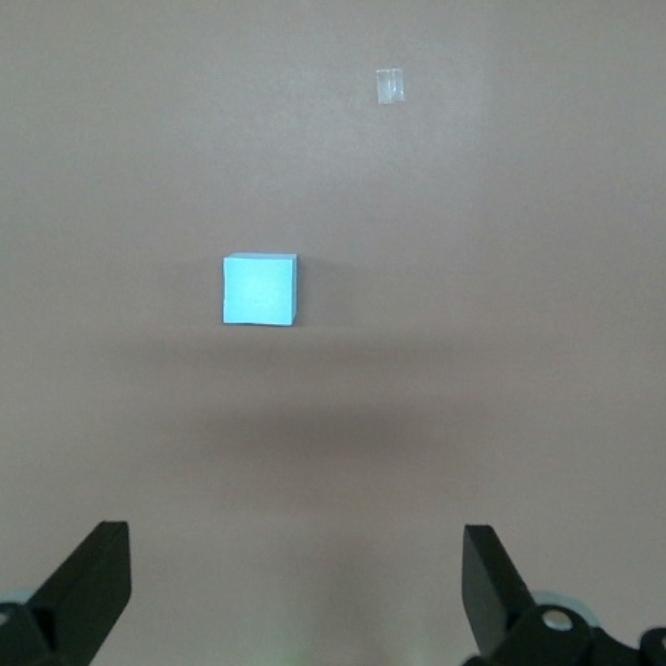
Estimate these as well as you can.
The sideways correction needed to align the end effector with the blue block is 5.8 cm left.
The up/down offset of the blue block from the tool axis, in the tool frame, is 6.7 cm up.
